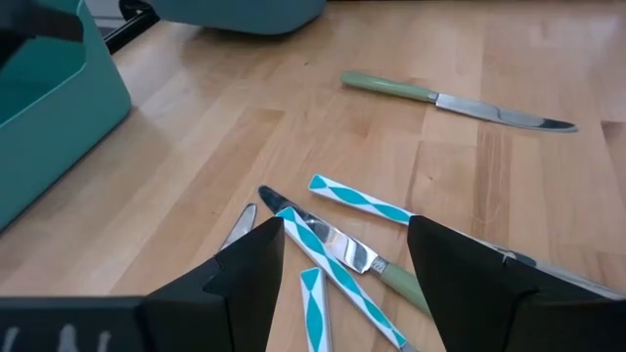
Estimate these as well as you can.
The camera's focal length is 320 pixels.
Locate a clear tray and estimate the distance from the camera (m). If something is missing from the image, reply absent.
absent
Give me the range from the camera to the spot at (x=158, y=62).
0.473 m.
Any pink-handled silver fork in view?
No.
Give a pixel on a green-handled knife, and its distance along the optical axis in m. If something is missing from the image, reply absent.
(x=341, y=251), 0.225 m
